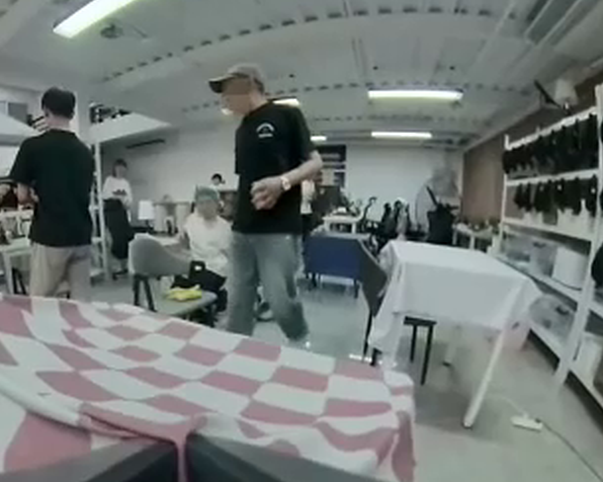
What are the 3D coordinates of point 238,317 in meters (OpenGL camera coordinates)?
(-0.332, -0.416, -1.572)

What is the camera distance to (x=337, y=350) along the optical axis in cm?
223.7

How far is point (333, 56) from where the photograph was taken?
3.801 m

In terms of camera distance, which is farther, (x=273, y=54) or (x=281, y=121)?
(x=273, y=54)

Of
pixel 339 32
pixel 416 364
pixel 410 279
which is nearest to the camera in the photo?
pixel 410 279

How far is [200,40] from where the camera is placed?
310.1cm

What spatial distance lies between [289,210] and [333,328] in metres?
1.519

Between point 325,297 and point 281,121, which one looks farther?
point 325,297

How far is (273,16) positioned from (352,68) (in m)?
1.652

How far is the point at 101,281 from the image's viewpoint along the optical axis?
10.732 ft

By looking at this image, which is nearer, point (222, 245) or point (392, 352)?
point (392, 352)

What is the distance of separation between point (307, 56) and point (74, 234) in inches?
143.96

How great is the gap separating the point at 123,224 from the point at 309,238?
2.439m

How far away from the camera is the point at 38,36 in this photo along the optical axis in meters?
2.017

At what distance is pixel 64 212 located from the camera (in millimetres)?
1204

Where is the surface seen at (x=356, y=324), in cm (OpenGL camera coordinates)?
(53.0, -75.4, -277.5)

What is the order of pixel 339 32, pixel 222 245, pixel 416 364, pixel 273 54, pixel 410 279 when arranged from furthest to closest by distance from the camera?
1. pixel 273 54
2. pixel 339 32
3. pixel 222 245
4. pixel 416 364
5. pixel 410 279

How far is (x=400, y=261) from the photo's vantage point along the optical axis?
1.404 m

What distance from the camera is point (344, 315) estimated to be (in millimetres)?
2972

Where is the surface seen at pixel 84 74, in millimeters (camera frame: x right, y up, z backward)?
(-2750, 2492, -3164)

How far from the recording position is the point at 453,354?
2281 mm

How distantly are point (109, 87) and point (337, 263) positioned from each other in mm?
4032

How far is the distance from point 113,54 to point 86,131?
116.7cm
